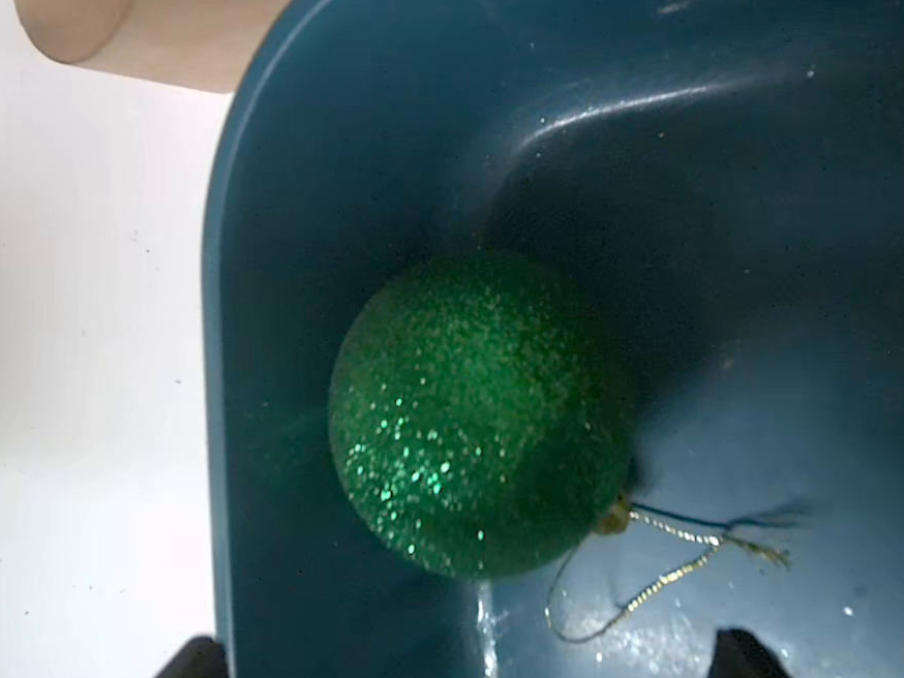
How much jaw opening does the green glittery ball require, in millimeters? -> 53mm.
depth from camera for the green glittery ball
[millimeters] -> 110mm.
